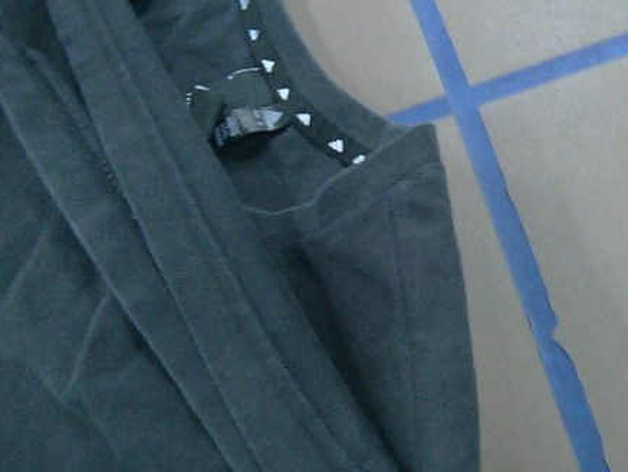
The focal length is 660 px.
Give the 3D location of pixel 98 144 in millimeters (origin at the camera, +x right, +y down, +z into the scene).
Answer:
(-78, -33, 250)

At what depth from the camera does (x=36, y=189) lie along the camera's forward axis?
0.892 feet

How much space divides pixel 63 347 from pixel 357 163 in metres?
0.13

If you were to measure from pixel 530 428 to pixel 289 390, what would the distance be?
0.259 ft

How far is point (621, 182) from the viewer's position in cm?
23.3

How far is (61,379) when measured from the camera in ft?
0.82

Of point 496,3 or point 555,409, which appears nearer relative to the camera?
point 555,409

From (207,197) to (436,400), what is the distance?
102mm

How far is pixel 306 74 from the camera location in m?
0.27

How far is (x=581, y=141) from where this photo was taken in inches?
9.58

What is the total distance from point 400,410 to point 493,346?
4.6 cm

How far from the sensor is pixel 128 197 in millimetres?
233

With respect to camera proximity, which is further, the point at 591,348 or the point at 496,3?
the point at 496,3

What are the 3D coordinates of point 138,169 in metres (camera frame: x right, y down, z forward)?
(-0.060, -0.023, 0.234)

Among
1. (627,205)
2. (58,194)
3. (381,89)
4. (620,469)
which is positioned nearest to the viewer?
(620,469)

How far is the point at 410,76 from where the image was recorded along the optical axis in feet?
0.90

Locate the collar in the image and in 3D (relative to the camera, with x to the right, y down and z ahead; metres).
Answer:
(269, 81), at (-0.018, -0.062, 0.273)

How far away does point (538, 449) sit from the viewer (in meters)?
0.20
